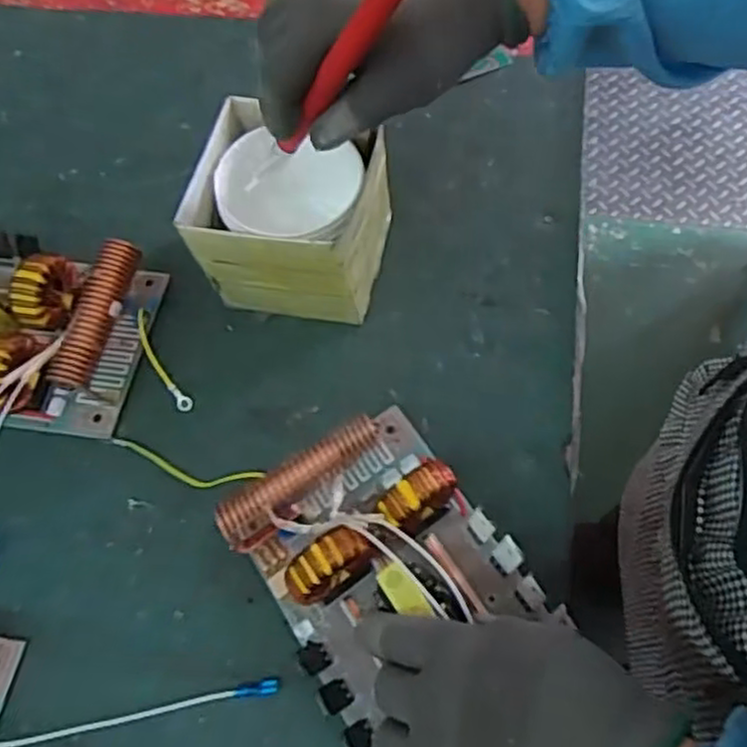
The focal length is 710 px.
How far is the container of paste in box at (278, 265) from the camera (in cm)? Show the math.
Edge pixels: (183, 193), (385, 246)
Physical size ≈ 14.7 cm
Size in the image = √((385 − 183)² + (246 − 193)²) = 209 px
Depth = focal length × physical size / size in the image = 710 × 14.7 / 209 = 49.9 cm
